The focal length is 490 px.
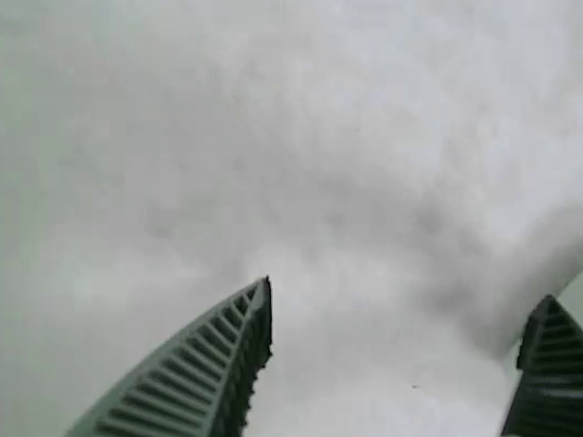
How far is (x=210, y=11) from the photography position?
11.0 cm

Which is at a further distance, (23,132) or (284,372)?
(284,372)

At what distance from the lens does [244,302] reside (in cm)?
11.3

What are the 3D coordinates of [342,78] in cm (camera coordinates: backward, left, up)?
(-11.4, -1.2, 3.3)

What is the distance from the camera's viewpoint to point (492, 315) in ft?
0.442

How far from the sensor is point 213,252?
132mm

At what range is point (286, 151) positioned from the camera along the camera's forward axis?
4.75 inches

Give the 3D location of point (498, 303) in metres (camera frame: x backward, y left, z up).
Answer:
(-0.133, -0.056, -0.023)

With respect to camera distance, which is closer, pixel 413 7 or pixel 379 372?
pixel 413 7

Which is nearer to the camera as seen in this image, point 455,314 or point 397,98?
point 397,98

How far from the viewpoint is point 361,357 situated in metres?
0.141

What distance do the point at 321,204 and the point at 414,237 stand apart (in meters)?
0.026

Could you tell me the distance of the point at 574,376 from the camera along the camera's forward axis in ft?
0.333

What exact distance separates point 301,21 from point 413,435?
123 mm

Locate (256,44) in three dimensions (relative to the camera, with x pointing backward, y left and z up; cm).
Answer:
(-11.2, 0.8, 4.0)

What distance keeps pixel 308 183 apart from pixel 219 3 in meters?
0.046

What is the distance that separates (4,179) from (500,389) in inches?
5.80

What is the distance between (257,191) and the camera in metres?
0.125

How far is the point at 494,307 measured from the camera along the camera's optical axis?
134 millimetres

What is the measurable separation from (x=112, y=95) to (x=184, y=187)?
0.028 meters

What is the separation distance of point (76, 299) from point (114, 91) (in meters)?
0.060
